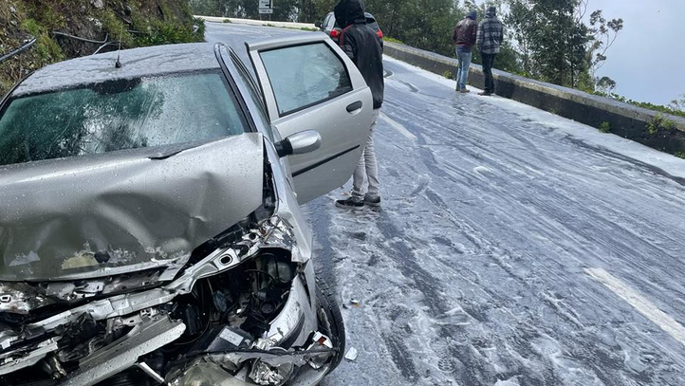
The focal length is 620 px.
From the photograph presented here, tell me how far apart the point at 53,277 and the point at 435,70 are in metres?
15.6

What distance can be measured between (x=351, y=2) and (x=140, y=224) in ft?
13.1

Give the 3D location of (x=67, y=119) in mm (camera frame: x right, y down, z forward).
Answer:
(-1613, -435, 3620)

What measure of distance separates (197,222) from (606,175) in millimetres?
6133

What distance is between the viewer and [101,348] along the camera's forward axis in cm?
243

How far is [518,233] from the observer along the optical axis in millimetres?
5565

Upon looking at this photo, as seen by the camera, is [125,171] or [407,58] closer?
[125,171]

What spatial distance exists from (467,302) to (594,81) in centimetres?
1930

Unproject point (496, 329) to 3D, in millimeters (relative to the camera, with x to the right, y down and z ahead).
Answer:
(981, 870, 3976)

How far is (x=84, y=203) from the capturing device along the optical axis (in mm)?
2603

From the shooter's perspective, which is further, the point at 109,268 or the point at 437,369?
the point at 437,369

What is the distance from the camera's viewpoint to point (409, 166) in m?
7.63

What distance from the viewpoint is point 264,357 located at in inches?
97.0

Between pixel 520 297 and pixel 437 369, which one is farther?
pixel 520 297

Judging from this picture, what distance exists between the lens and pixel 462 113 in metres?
11.2

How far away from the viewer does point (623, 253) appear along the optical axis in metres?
5.22

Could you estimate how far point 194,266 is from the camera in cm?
264

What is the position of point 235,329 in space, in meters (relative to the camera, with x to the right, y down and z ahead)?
(-0.45, 0.57, 2.58)

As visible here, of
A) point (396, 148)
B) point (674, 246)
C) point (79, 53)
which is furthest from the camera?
point (79, 53)

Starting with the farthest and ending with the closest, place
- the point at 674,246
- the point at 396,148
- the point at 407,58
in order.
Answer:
the point at 407,58 → the point at 396,148 → the point at 674,246

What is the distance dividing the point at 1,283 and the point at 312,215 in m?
3.63

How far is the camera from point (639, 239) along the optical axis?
5.55 metres

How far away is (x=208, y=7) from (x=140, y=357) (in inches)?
2461
